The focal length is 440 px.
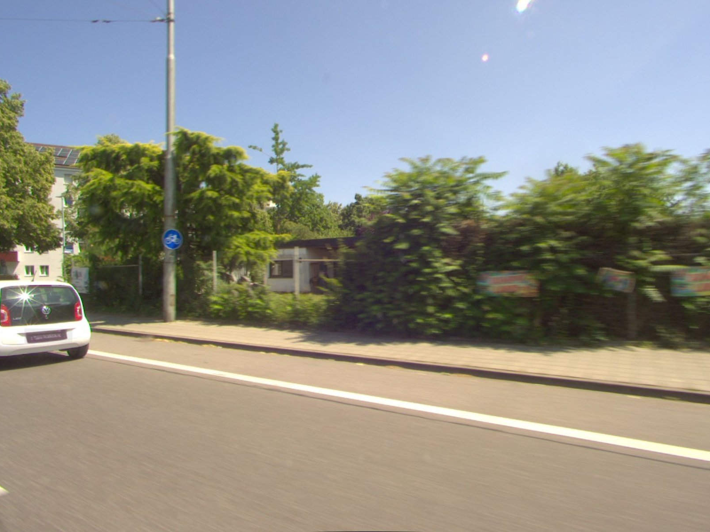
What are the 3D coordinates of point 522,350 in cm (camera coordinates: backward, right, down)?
(-827, 323, 157)

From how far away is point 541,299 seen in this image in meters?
8.82

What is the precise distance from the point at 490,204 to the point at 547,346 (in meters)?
3.28

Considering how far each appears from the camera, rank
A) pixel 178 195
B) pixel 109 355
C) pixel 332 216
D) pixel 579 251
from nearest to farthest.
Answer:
1. pixel 109 355
2. pixel 579 251
3. pixel 178 195
4. pixel 332 216

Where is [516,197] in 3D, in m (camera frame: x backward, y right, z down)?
(-10.08, 3.77, -1.53)

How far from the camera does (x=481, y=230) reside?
956 centimetres

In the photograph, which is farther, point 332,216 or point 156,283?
point 332,216

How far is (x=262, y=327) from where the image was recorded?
11787 mm

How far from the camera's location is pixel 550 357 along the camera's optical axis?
7599 mm

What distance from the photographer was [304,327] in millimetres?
11396

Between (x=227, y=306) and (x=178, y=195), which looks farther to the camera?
(x=178, y=195)

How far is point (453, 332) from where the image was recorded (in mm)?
9380

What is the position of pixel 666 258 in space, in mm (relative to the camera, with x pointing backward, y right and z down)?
(-8015, 5829, -131)

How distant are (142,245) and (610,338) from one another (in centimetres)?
1469

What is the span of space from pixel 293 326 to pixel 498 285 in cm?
539

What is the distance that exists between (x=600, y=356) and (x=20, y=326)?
9.79 metres

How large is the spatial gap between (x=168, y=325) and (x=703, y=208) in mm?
13436

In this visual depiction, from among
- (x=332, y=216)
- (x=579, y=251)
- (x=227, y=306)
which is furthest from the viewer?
(x=332, y=216)

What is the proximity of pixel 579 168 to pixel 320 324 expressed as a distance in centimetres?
733

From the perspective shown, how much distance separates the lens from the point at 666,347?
26.6 feet

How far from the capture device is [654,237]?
27.7 feet

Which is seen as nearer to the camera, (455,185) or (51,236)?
(455,185)

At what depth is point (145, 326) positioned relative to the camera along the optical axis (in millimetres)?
12864
